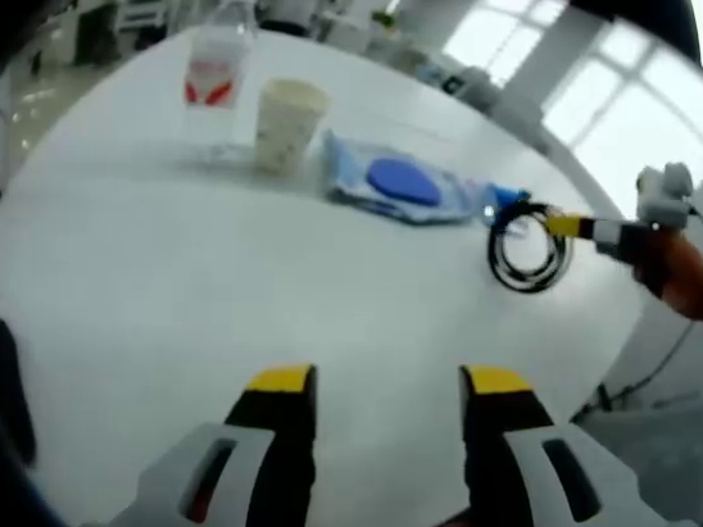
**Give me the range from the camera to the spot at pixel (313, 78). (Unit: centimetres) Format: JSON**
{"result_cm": 45.7}

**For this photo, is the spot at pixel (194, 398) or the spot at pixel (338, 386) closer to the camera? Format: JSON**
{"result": "spot at pixel (194, 398)"}

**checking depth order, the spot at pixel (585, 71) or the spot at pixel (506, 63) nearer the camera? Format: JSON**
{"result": "spot at pixel (585, 71)"}

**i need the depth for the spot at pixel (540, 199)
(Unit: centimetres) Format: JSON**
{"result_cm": 63.1}

